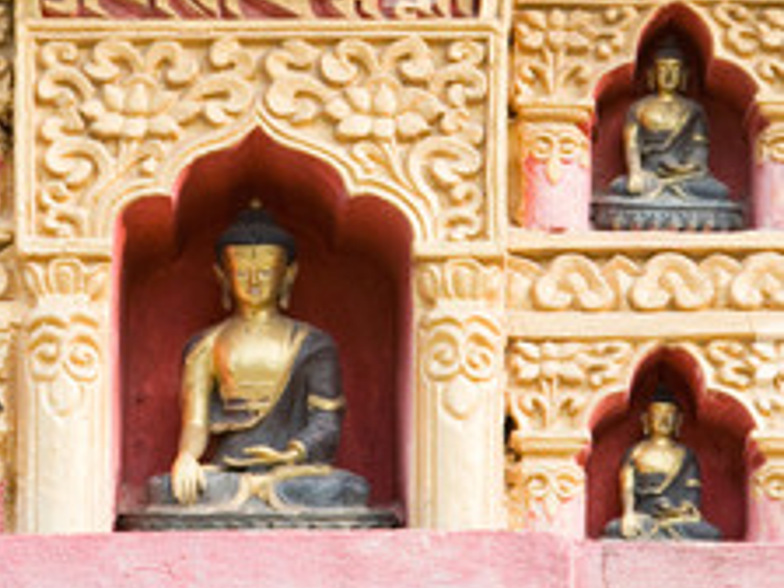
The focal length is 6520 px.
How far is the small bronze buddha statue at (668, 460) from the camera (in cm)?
1590.6
